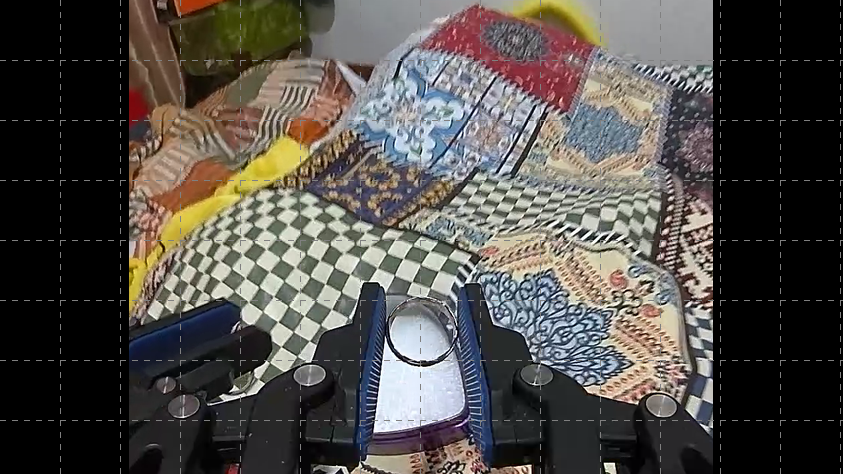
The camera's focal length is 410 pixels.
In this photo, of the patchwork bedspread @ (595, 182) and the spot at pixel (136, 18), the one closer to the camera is the patchwork bedspread @ (595, 182).
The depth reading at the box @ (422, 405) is 8.5 in.
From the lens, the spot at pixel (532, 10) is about 45.8 in away.
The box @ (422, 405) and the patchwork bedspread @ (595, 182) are 12.9 in apart.
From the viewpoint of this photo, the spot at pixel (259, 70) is 41.2 in away.
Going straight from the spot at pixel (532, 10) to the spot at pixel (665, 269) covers 45.6 in.
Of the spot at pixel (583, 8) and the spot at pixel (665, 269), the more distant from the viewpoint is the spot at pixel (583, 8).
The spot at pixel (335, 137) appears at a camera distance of 17.7 in.
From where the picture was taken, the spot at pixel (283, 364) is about 10.6 in away.
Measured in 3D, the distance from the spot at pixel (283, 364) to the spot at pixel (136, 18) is 69.2 in.
